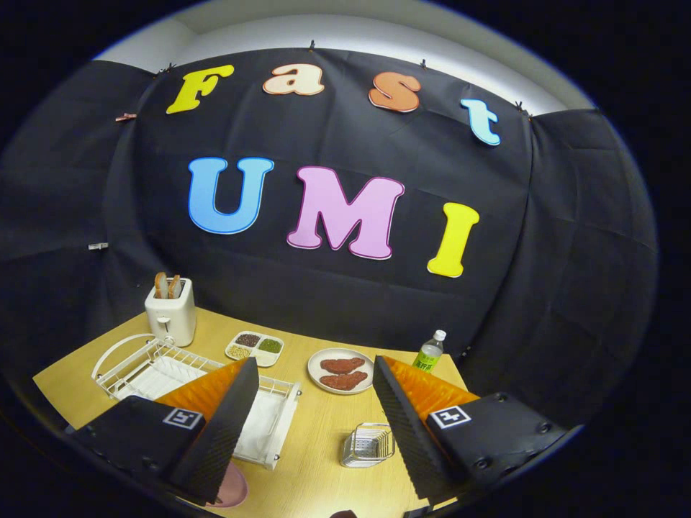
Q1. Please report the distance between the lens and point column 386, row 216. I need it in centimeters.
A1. 75.0 cm.

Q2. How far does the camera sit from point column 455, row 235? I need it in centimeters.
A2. 78.7 cm.

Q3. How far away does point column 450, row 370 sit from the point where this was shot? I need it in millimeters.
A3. 599 mm.

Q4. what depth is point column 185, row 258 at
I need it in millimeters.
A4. 723 mm.

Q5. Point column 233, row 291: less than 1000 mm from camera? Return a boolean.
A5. True

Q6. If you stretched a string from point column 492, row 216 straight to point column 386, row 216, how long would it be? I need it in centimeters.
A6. 44.9 cm.

